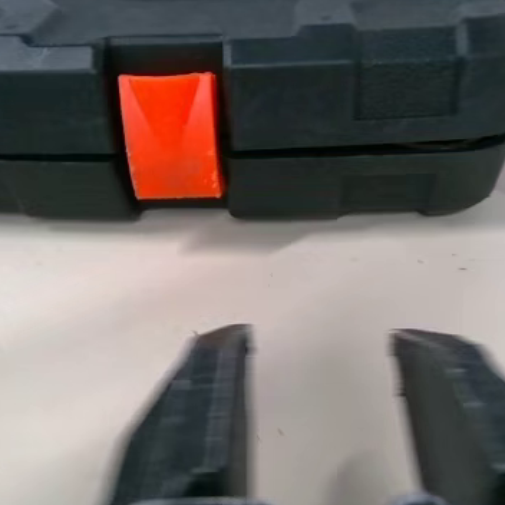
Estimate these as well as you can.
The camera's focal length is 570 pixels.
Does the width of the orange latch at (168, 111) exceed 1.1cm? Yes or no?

Yes

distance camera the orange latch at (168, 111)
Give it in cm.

Around 17.0cm

